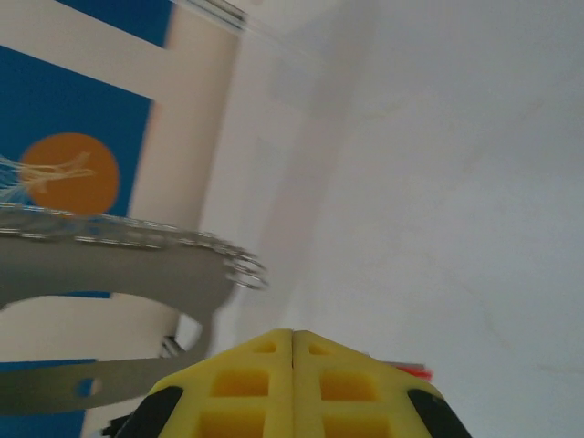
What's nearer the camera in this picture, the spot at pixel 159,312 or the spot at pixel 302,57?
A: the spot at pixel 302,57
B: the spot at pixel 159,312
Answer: A
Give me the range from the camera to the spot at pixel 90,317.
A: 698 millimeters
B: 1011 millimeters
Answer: A
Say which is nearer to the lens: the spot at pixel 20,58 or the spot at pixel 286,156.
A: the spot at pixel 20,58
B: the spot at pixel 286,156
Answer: B
